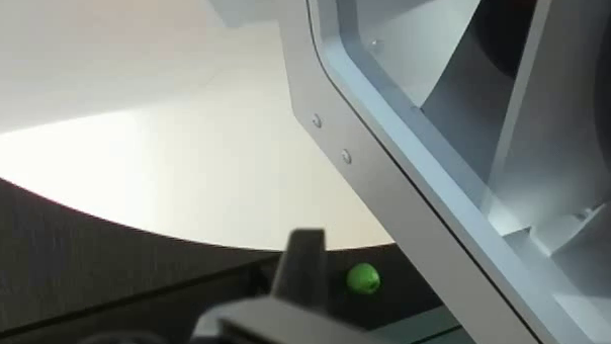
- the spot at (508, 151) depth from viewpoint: 27 centimeters
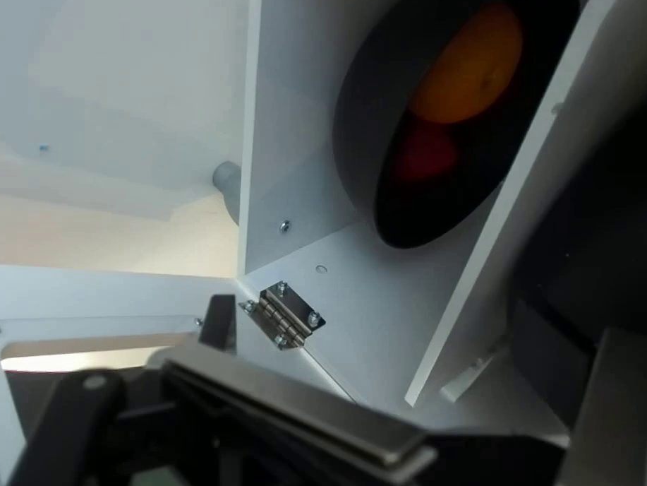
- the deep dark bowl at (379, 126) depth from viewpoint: 25 centimeters
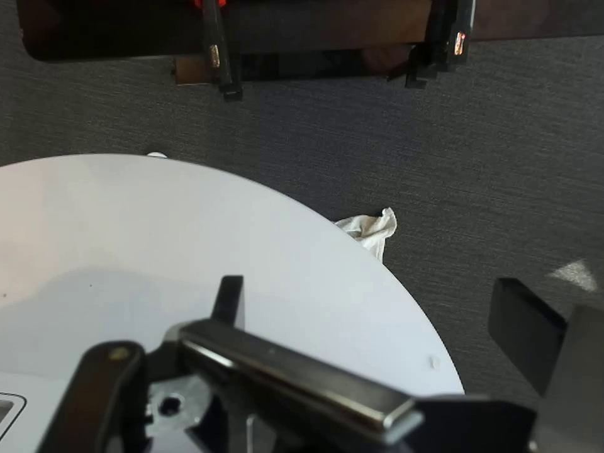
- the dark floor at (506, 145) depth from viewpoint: 132 centimeters
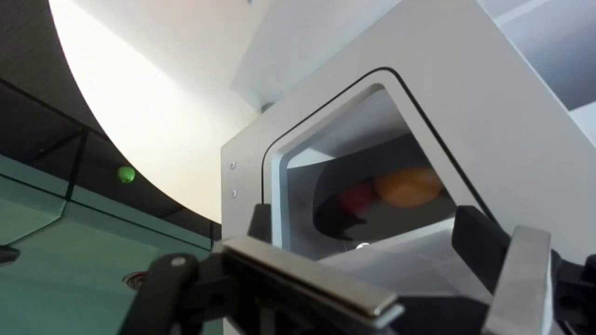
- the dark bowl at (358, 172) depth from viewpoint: 31 centimeters
